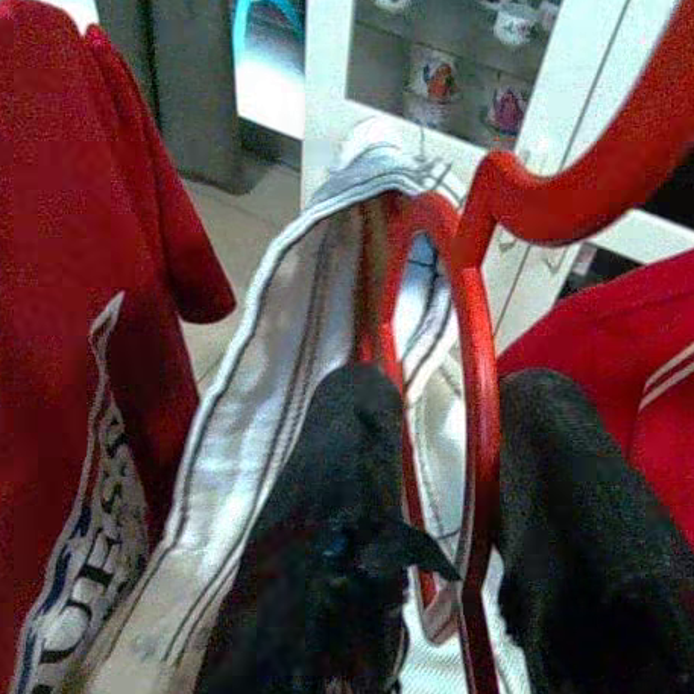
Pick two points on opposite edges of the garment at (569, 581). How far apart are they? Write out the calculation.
Physical size ≈ 2.2 cm
Endpoints: (503, 614), (677, 530)
Size in pixels = √((677 − 503)² + (614 − 530)²) = 193 px
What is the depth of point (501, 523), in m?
0.080
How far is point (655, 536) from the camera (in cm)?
6.2
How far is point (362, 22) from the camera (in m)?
0.776
